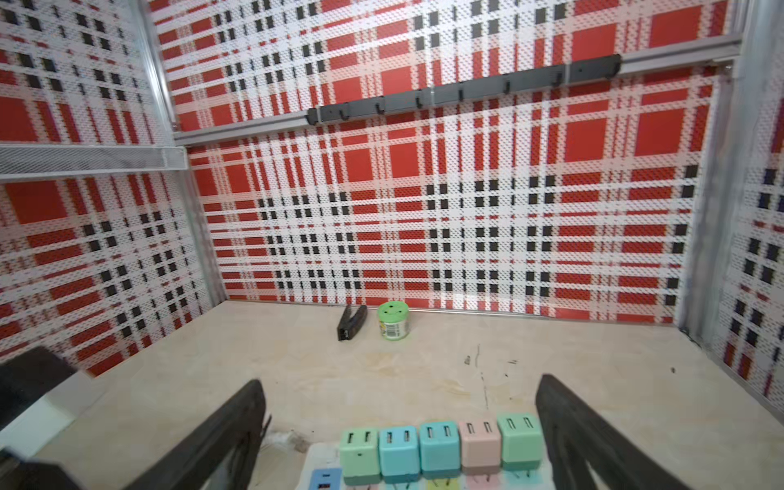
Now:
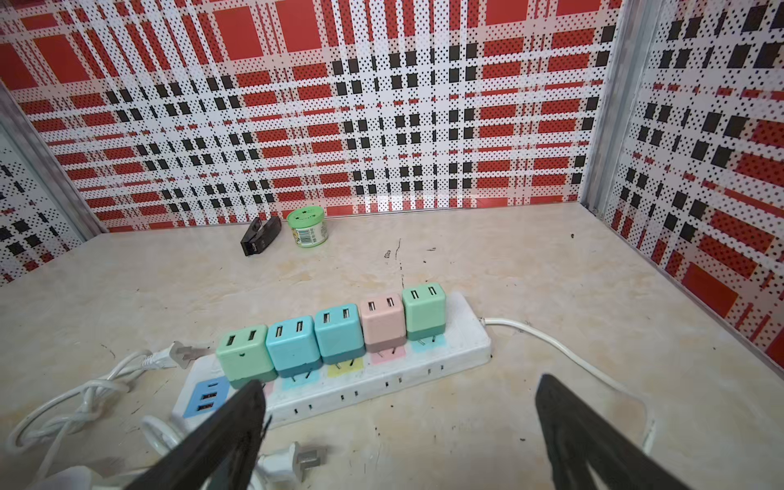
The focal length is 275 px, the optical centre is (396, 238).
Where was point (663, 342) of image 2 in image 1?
out of view
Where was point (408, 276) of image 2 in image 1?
[491, 390]
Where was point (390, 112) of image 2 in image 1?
[472, 224]
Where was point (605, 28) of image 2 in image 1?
[688, 167]
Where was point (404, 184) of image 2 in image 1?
[480, 285]
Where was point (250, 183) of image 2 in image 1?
[344, 271]
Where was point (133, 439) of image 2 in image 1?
out of view
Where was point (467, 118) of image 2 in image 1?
[545, 233]
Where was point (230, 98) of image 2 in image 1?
[343, 207]
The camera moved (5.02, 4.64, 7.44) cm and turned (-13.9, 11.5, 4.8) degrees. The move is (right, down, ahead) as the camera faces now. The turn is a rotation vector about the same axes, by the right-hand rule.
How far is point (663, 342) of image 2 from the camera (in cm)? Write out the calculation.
Match in image 1: out of view, so can't triangulate
Estimated depth: about 28.1 cm
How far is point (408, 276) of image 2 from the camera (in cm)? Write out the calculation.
Match in image 1: (491, 390)
Lens distortion: small, but non-square pixels can throw off triangulation
Estimated depth: about 41.4 cm
